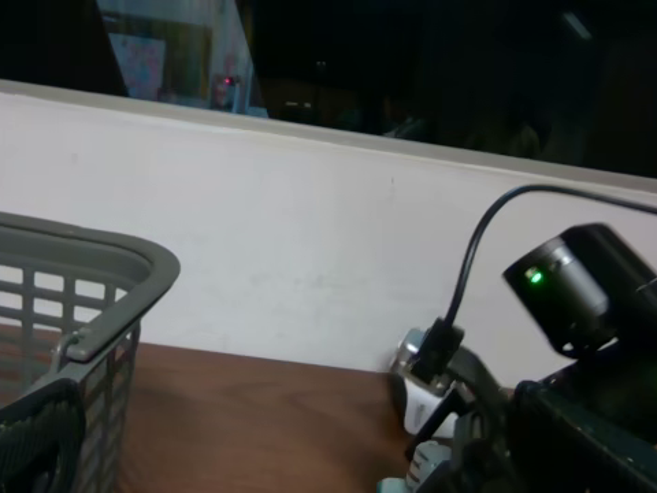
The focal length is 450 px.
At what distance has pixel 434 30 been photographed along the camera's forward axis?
0.664m

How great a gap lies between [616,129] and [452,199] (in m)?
0.296

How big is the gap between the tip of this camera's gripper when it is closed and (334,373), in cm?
65.3

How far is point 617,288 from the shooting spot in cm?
27.2

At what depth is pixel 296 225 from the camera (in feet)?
2.221

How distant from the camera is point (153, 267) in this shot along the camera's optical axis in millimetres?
304

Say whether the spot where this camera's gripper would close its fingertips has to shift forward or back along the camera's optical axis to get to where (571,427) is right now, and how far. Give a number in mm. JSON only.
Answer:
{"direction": "back", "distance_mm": 17}

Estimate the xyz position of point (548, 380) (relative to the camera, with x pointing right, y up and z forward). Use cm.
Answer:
(14.5, -8.9, 30.5)

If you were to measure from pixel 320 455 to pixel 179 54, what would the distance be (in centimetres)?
58.3

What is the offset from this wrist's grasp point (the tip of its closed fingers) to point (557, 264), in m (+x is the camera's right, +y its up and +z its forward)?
(0.151, 0.022, 0.193)

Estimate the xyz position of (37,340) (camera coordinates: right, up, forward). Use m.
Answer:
(-0.245, -0.079, 0.353)

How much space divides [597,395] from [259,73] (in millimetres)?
576

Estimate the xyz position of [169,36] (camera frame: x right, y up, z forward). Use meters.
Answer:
(-0.231, 0.305, 0.625)

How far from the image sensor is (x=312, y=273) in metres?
0.700

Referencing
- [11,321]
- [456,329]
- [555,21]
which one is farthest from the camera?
[555,21]

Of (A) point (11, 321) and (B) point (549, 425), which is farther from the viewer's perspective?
(A) point (11, 321)

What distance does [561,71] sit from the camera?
2.302 feet

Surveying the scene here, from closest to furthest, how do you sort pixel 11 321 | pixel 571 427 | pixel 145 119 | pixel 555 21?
pixel 571 427 → pixel 11 321 → pixel 145 119 → pixel 555 21

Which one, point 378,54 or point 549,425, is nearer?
point 549,425

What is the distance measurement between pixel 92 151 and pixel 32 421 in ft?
2.092

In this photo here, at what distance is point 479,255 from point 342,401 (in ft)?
1.017

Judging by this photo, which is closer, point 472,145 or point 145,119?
point 145,119

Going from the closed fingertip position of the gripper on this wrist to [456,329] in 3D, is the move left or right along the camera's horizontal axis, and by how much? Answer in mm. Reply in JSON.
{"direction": "right", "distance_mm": 99}

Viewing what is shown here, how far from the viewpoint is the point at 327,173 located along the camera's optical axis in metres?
0.659

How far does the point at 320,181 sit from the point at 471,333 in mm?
357

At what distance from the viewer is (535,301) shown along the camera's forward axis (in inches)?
11.65

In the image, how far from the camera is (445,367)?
30.1 cm
